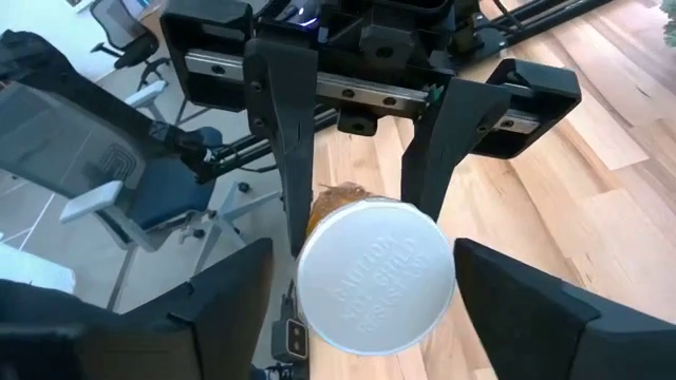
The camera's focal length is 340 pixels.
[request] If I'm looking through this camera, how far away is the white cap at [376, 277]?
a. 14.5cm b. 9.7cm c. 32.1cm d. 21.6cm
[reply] b.
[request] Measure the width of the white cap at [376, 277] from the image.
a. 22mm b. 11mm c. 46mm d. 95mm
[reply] c.
